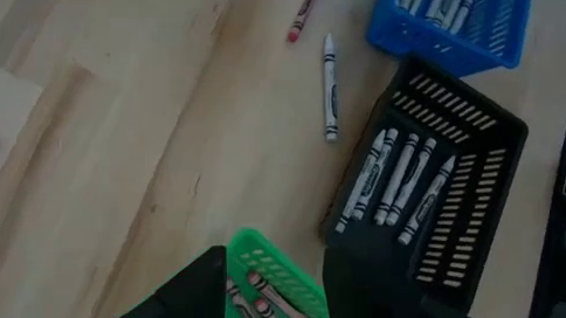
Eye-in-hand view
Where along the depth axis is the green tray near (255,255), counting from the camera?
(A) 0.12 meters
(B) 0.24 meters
B

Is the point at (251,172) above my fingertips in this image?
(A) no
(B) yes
B

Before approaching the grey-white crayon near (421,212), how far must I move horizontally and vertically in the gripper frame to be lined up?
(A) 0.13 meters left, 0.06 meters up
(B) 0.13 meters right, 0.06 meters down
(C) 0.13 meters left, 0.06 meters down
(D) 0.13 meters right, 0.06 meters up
B

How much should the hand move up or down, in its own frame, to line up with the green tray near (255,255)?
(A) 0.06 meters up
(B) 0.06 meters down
B

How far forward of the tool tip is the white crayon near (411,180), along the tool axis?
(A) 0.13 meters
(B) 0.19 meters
B

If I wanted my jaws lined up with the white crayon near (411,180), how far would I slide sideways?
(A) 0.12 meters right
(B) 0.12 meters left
A

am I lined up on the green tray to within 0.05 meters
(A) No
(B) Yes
A

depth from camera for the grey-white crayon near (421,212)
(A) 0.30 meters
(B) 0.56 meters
A

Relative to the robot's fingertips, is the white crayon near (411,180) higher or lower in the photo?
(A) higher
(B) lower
A

